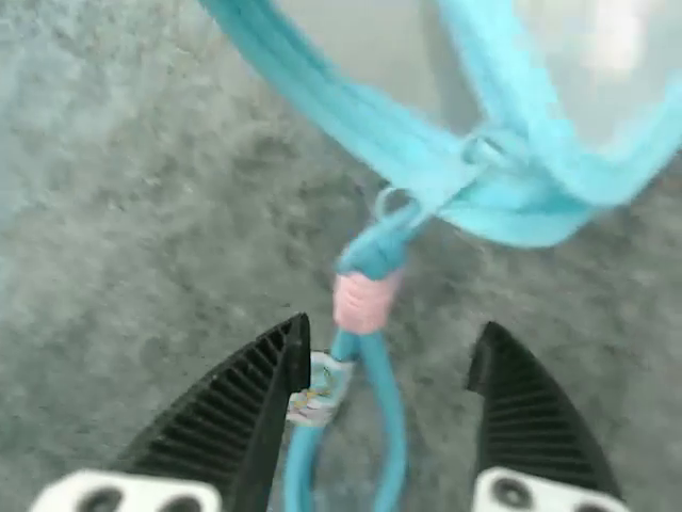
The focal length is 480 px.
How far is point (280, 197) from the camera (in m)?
0.205
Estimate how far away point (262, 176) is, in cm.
20.7
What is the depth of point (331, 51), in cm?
22.1
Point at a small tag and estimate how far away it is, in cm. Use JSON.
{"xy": [313, 405], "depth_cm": 18.4}
